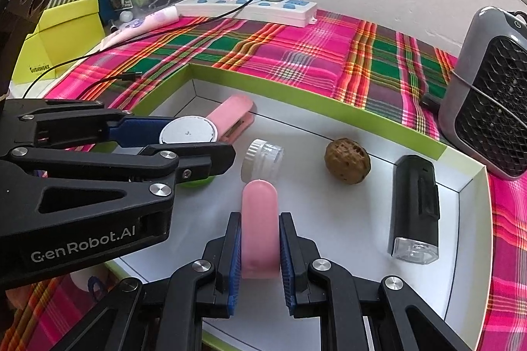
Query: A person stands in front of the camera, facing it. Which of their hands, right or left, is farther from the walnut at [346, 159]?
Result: right
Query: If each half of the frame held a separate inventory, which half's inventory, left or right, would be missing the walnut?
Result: left
